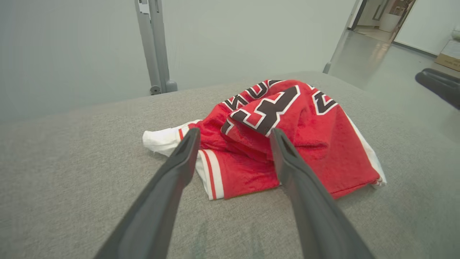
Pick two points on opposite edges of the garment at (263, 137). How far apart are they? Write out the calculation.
Physical span ~ 12.9 cm
Endpoints: (263, 81), (264, 189)
Apparent span = sqrt((264 - 263)**2 + (189 - 81)**2) = 108 px
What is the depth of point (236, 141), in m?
0.196
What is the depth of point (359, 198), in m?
0.214
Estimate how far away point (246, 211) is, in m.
0.185
